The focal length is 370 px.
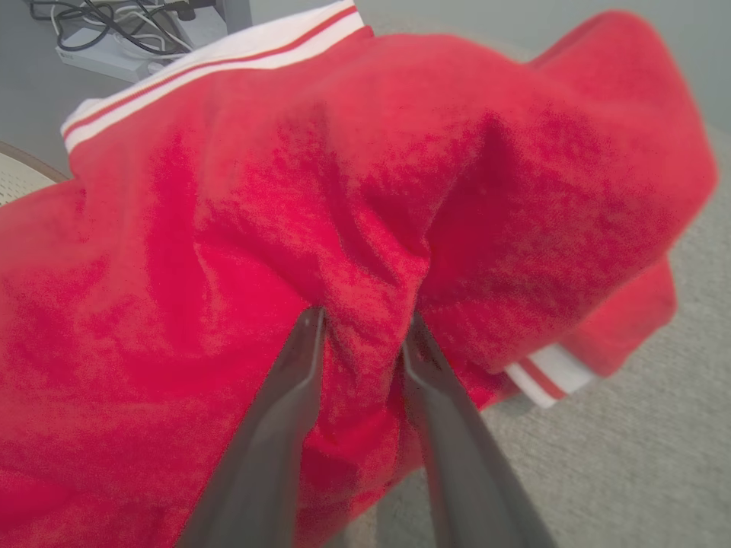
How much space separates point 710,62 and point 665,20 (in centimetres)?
7.5

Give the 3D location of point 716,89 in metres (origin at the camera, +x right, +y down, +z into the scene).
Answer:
(0.414, -0.219, 0.426)

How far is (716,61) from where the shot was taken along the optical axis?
1.375 feet

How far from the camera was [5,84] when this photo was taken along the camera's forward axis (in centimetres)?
73.5

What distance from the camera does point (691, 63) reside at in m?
0.43

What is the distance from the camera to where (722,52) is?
1.352 feet

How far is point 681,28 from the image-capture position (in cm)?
41.5

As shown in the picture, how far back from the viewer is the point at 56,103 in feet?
2.37

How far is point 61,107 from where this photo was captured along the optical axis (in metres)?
0.72

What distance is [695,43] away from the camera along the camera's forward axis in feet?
1.37

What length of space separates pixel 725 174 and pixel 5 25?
1.32 m

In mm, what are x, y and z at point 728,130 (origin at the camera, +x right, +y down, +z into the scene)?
(232, -93, 231)

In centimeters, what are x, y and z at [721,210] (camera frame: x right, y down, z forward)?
(17.4, -3.1, 17.6)

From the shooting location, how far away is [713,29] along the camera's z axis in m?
0.40
